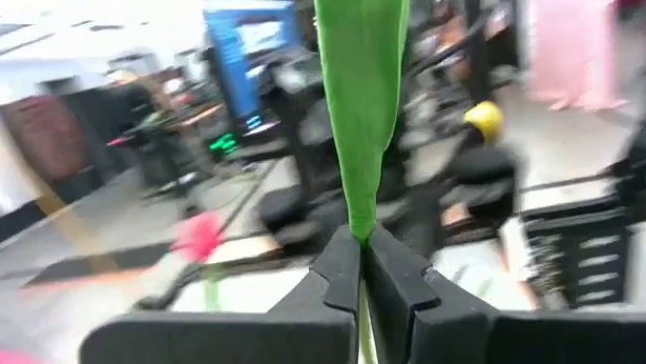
Prompt: Please tell me the depth of the surface at column 499, row 155 as seen from the camera. (in m) Use a full sentence.
Response: In this image, the depth of the surface at column 499, row 155 is roughly 0.21m.

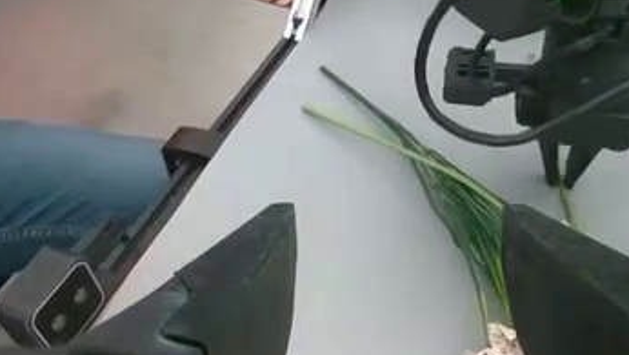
Prompt: Please tell me the depth of the surface at column 169, row 101 as seen from the camera. (in m) Use a full sentence.
Response: In this image, the depth of the surface at column 169, row 101 is roughly 1.70m.

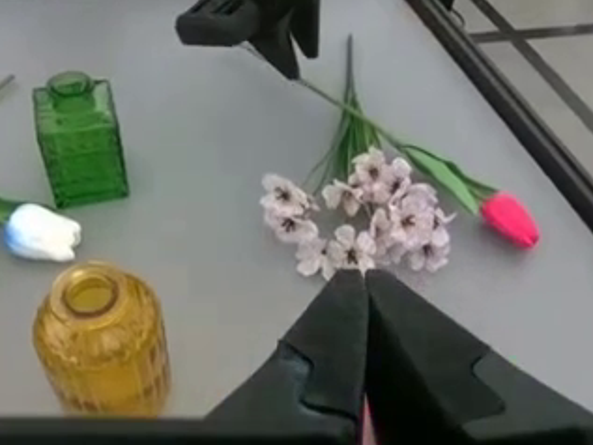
Prompt: Please tell me the depth of the surface at column 126, row 129 as seen from the camera. (in m) Use a full sentence.
Response: In this image, the depth of the surface at column 126, row 129 is roughly 0.49m.

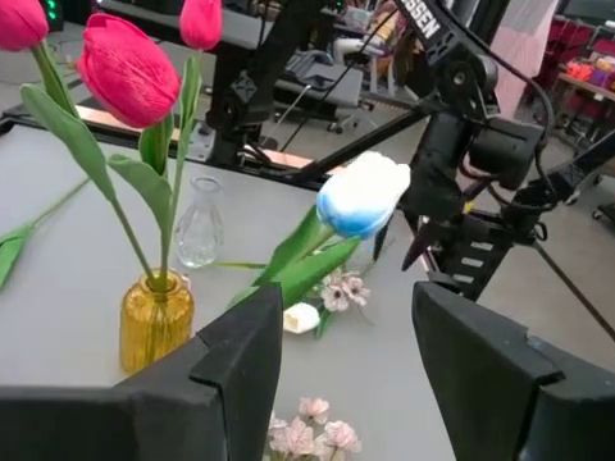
Prompt: Please tell me the depth of the surface at column 433, row 36 as seen from the camera. (in m) Use a full sentence.
Response: In this image, the depth of the surface at column 433, row 36 is roughly 0.48m.

